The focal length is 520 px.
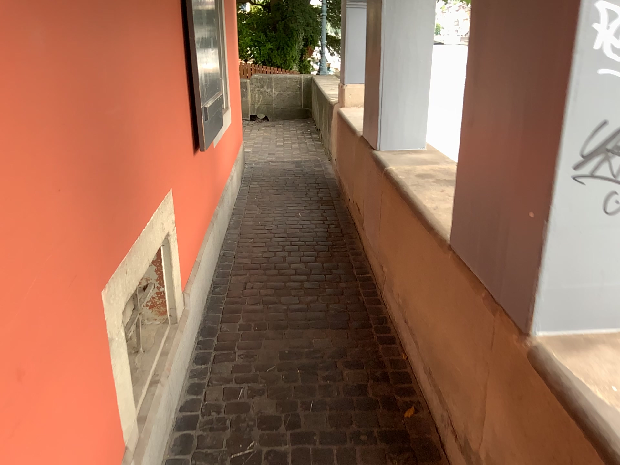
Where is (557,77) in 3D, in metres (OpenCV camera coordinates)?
(0.52, -0.32, 1.06)

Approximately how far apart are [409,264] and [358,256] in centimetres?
121

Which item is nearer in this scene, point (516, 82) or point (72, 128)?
point (72, 128)

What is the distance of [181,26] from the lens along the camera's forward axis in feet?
8.08

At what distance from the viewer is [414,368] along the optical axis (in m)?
2.25

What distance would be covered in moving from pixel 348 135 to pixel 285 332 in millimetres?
2235

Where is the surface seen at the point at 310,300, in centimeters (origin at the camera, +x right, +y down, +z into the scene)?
(3, 38, 289)

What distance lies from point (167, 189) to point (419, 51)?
180 centimetres

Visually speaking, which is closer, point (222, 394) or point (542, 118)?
point (542, 118)

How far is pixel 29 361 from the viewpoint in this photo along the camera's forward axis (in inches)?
35.3

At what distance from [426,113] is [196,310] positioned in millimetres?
1859

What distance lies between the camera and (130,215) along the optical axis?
5.14ft

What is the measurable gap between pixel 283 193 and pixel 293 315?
2.26 meters

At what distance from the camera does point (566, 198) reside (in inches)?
44.6

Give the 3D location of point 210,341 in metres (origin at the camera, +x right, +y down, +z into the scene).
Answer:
(-0.46, 0.53, 2.50)

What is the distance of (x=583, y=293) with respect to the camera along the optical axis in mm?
1233

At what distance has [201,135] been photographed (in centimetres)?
299

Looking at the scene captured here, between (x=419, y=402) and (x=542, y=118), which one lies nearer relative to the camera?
(x=542, y=118)

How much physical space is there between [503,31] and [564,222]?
0.49m

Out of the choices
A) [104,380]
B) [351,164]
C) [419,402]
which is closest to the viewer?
[104,380]

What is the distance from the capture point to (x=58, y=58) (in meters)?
1.06

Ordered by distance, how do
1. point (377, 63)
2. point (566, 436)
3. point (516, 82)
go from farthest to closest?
point (377, 63) → point (516, 82) → point (566, 436)

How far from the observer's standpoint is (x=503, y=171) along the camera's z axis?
1.30m
